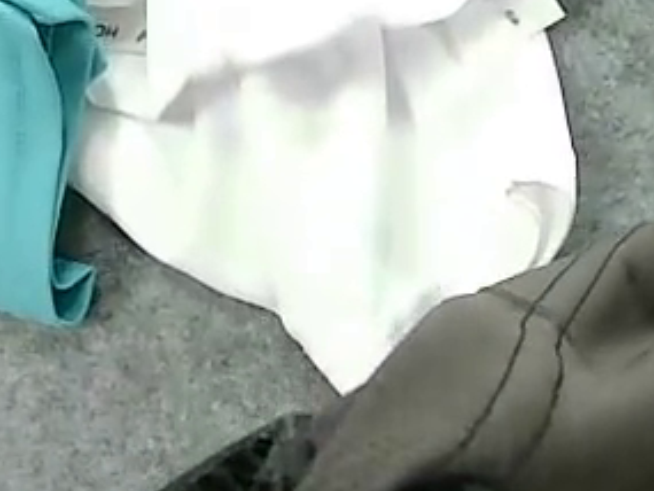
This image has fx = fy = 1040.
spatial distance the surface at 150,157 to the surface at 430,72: 8 cm.
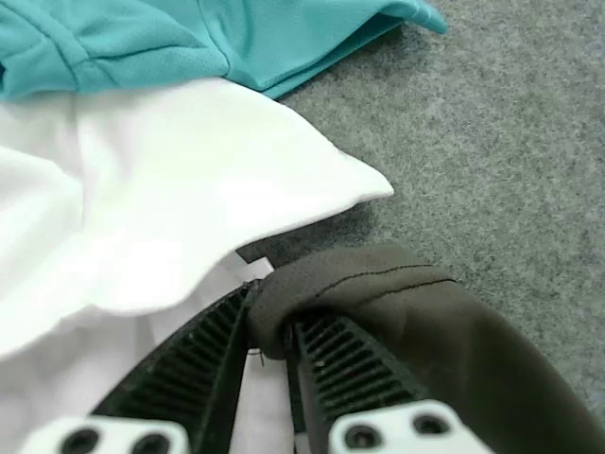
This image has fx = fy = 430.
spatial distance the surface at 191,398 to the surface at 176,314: 5 cm.
